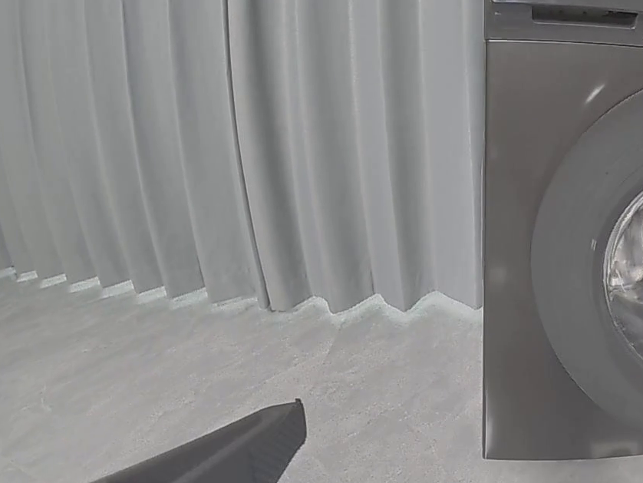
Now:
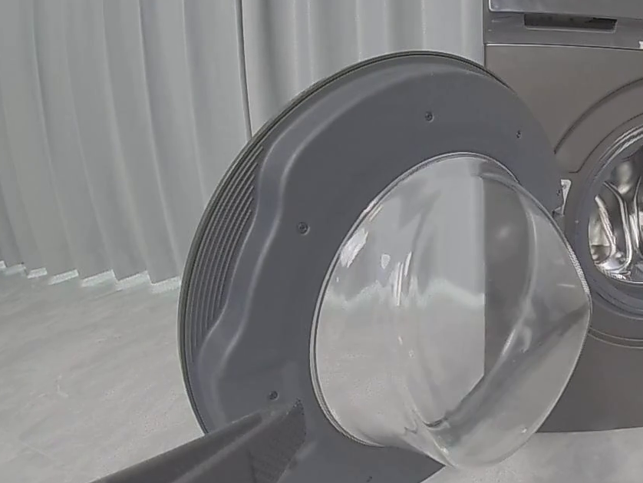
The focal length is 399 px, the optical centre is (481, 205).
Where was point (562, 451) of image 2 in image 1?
[565, 481]
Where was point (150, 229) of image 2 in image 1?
[135, 234]
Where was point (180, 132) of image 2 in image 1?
[165, 134]
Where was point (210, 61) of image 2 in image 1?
[195, 59]
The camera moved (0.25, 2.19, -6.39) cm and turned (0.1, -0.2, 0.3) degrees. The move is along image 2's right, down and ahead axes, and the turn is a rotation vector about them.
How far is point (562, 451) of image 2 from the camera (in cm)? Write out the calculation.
In image 1: (565, 481)
Lens distortion: too large to triangulate
Depth ≈ 69.4 cm
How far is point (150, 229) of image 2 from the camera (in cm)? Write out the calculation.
In image 1: (135, 234)
Lens distortion: too large to triangulate
Depth ≈ 110.3 cm
